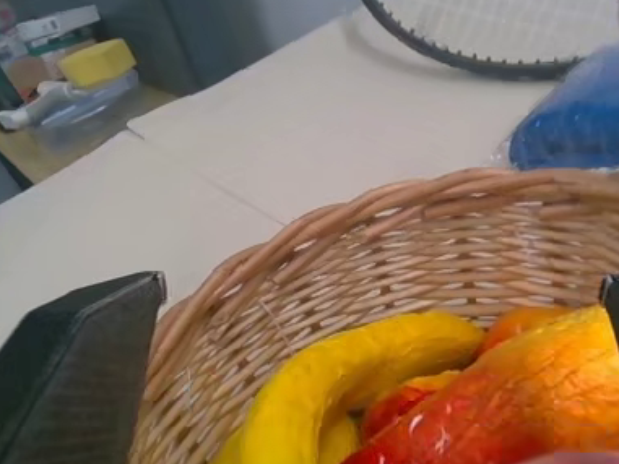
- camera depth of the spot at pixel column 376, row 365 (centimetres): 20.7
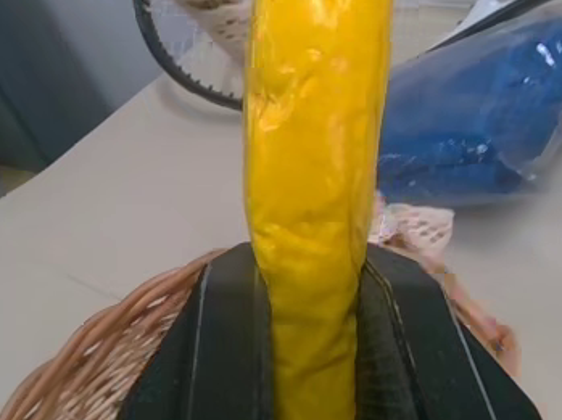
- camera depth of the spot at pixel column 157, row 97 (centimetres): 62.9
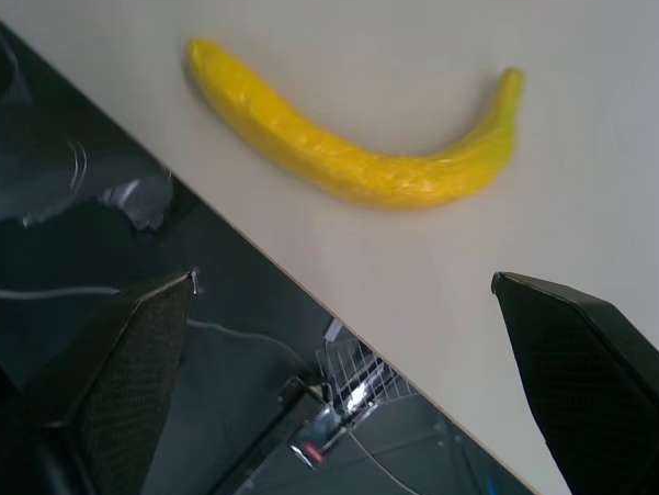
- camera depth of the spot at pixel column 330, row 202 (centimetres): 21.2
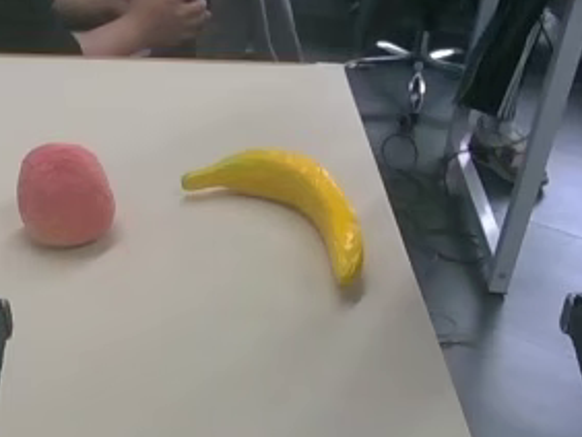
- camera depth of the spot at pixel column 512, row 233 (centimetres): 157.6
